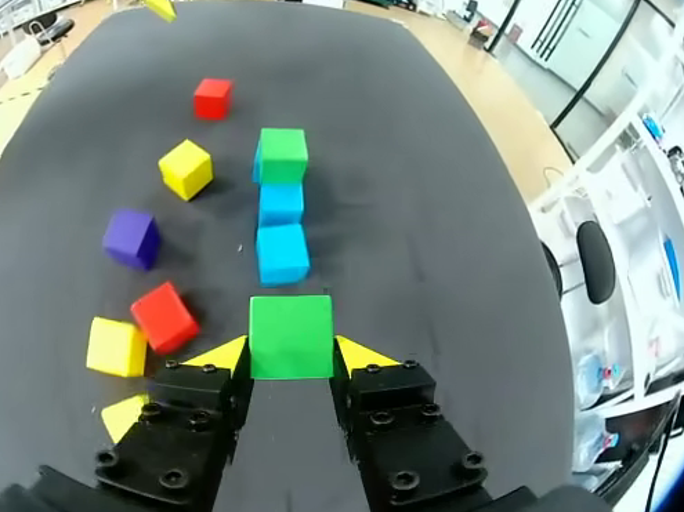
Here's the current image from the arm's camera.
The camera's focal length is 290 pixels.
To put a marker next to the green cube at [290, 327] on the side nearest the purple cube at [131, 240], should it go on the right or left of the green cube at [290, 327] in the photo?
left
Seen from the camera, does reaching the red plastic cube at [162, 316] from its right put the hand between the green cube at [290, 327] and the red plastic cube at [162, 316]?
yes
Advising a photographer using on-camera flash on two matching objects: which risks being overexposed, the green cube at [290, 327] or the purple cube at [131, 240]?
the green cube
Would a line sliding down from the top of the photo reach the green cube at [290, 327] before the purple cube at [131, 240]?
no
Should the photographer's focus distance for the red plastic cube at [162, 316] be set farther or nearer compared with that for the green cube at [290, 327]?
farther
